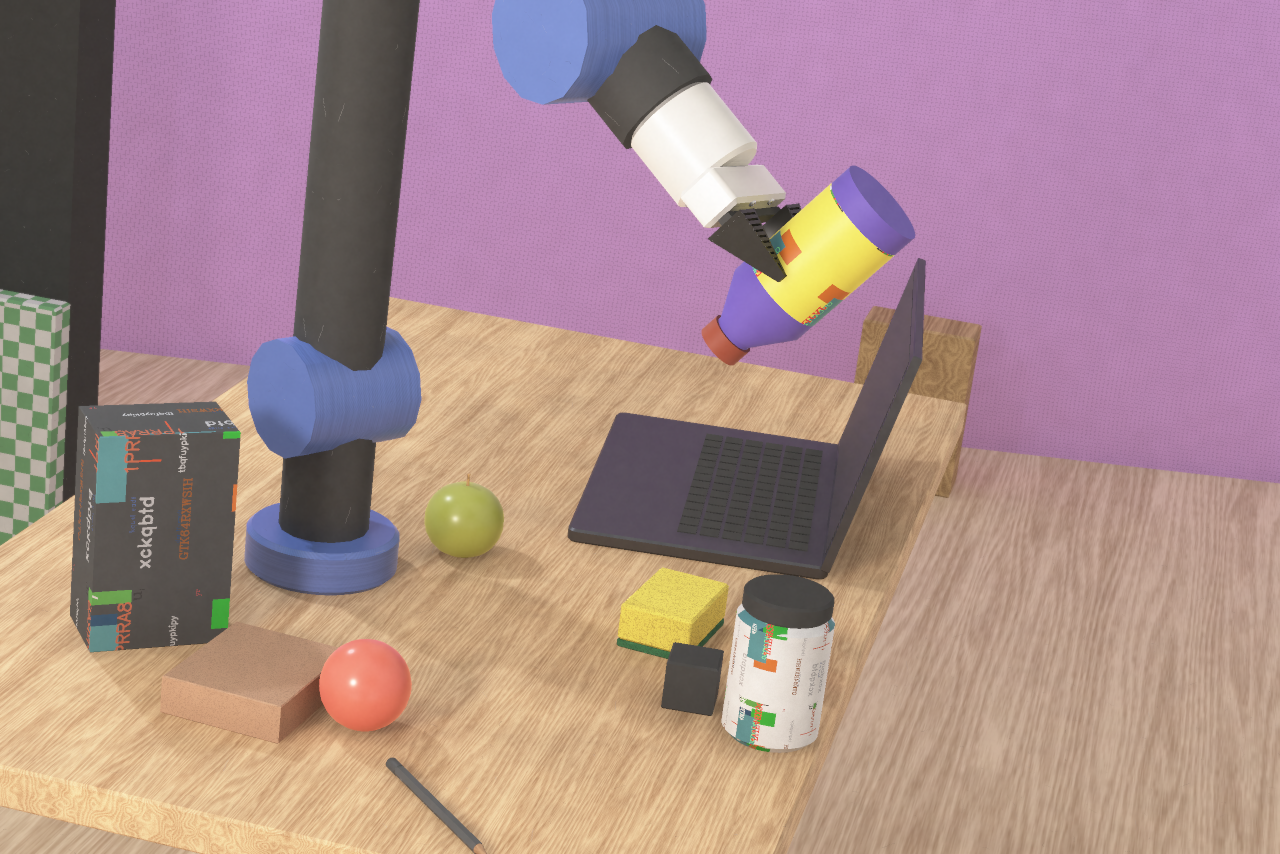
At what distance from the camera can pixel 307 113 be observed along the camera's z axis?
16.004 feet

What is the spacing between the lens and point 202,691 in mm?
1625

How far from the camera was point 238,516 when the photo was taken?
1990mm

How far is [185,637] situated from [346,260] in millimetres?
301

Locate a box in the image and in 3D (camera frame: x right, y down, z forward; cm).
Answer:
(248,682), at (-26.6, 17.3, 163.7)

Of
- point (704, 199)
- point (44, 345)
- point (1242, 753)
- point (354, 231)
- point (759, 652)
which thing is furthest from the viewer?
point (1242, 753)

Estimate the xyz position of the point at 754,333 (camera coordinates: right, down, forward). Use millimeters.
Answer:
(70, -57, 1473)

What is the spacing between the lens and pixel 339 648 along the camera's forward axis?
164.0 cm

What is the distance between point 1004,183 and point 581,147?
0.863 metres

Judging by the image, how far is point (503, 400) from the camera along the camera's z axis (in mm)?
2350

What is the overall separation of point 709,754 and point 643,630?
0.548ft

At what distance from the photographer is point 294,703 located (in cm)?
162.9

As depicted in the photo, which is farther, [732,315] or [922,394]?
[922,394]

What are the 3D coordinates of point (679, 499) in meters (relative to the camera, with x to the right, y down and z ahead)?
(0.035, 0.064, 2.113)

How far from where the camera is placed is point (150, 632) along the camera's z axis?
1.730 meters

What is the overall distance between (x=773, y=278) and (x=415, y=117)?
3.514 metres

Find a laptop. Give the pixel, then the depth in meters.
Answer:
(749, 475), 2.189 meters

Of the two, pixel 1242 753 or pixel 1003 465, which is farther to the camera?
pixel 1003 465

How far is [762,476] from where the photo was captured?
2.191 metres
